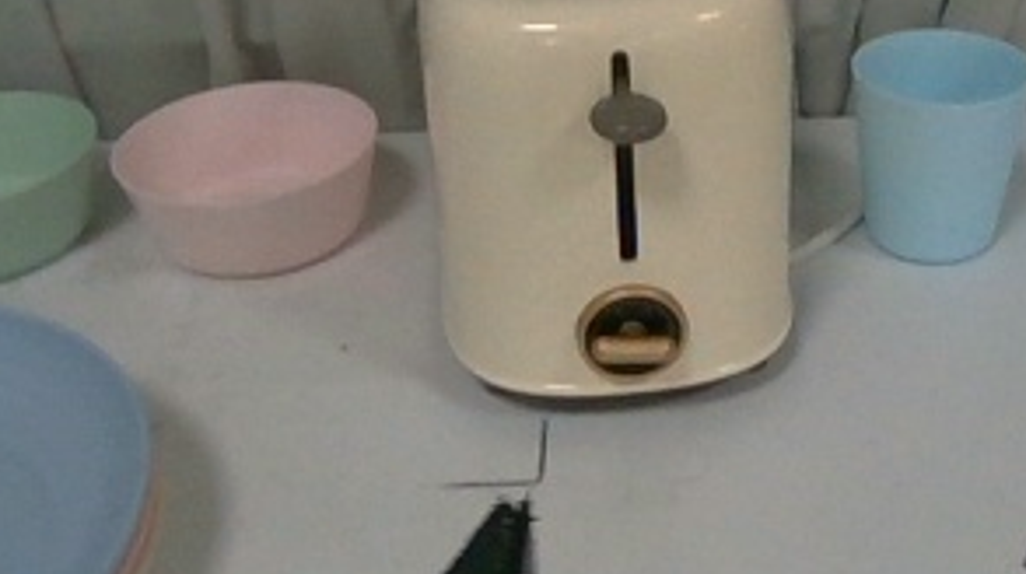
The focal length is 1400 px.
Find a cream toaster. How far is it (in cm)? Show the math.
Pixel: (607, 96)
Edge pixels: (428, 117), (789, 117)
Apparent size = 789 - 428 = 361 px
True size ~ 12.7 cm
Depth = focal length * true size / apparent size = 1400 * 12.7 / 361 = 49.3 cm
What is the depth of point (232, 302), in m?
0.61
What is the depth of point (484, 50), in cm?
46.3
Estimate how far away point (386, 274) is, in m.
0.62
